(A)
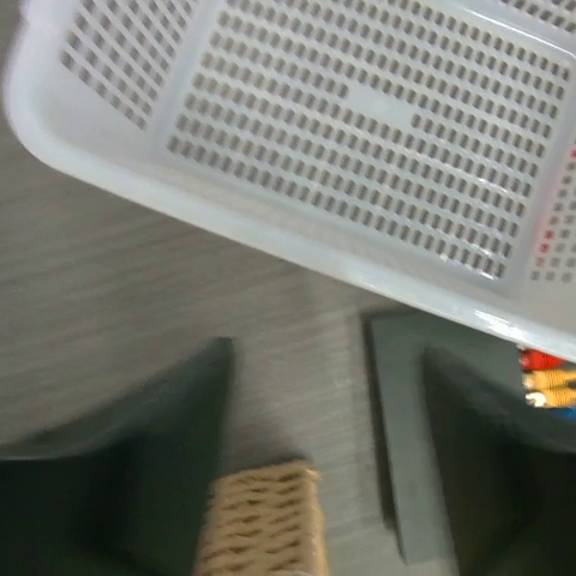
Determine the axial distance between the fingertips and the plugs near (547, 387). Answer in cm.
Approx. 7.4cm

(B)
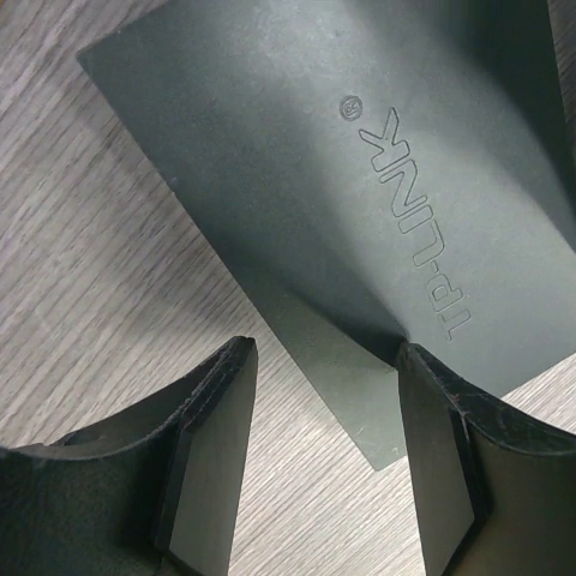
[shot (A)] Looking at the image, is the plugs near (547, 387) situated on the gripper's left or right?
Right

